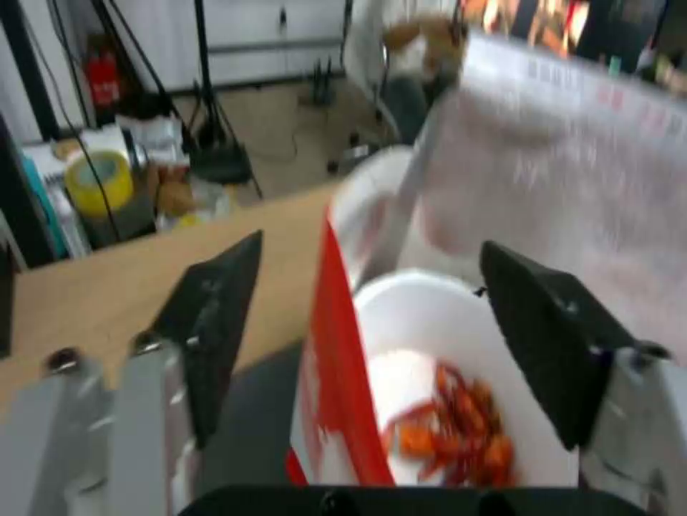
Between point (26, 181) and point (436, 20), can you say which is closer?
point (26, 181)

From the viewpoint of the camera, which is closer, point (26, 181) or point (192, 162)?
point (26, 181)

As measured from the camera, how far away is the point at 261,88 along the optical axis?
2946 mm

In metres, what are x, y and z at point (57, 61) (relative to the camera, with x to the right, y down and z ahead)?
(-1.144, -0.603, 1.383)

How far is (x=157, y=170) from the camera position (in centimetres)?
167.8

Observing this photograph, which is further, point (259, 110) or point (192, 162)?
point (259, 110)

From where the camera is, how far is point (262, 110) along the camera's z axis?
8.968 feet

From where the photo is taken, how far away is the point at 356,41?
2006 millimetres

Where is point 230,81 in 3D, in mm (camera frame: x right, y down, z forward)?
(-898, -1087, 2783)

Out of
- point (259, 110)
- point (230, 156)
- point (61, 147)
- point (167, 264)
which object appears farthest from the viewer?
point (259, 110)

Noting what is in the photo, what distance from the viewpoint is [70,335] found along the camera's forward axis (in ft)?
1.51

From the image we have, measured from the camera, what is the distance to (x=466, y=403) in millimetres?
419

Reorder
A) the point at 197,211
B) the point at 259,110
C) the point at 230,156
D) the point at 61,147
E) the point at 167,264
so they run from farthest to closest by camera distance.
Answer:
the point at 259,110 > the point at 230,156 > the point at 197,211 > the point at 61,147 > the point at 167,264

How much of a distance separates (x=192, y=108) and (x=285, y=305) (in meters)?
2.45

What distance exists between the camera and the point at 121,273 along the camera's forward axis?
0.54 meters

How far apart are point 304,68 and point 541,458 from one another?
310.4 centimetres

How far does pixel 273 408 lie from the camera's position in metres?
0.45

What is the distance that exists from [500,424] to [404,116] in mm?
1723

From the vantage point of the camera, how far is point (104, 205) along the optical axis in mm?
788

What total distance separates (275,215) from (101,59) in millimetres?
2186

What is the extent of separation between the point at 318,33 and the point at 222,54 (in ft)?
2.80

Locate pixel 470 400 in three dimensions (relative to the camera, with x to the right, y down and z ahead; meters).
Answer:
(0.155, 0.126, 0.423)

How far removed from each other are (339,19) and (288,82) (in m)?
0.61
